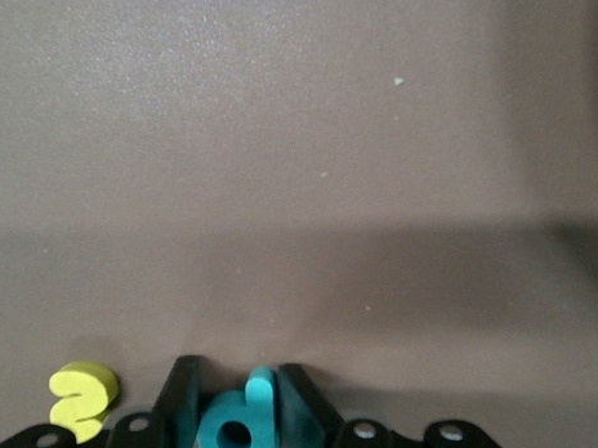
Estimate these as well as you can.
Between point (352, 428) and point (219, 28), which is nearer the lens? point (352, 428)
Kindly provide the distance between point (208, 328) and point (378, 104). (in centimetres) 8.4
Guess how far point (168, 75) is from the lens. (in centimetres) 14.5
